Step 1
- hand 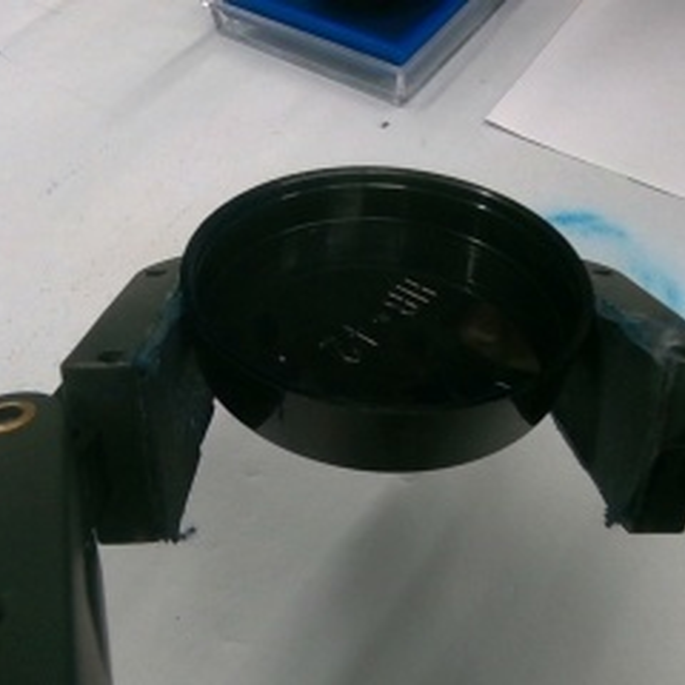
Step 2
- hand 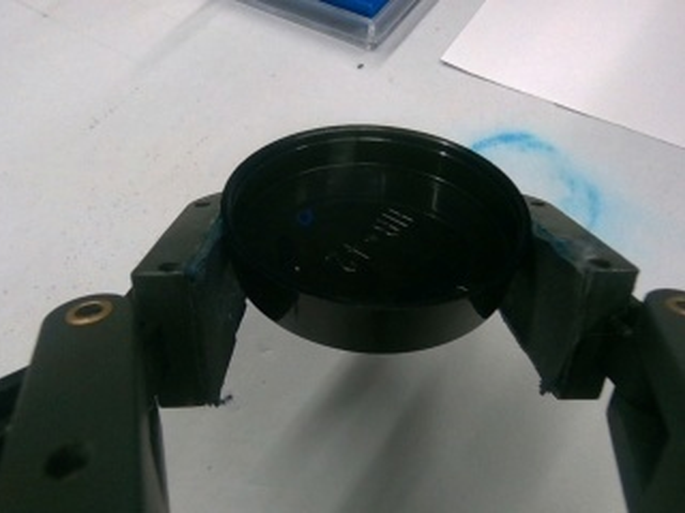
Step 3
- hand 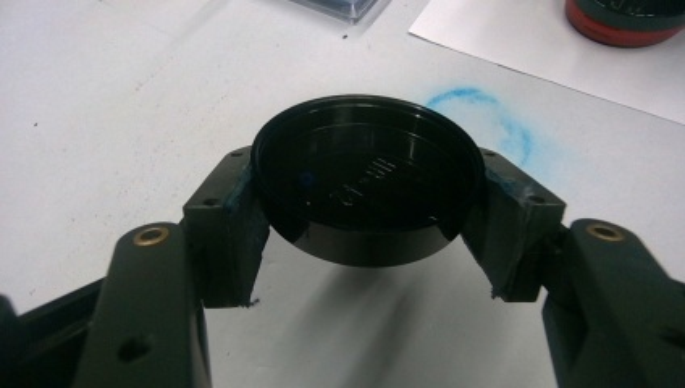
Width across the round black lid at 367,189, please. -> roughly 54 mm
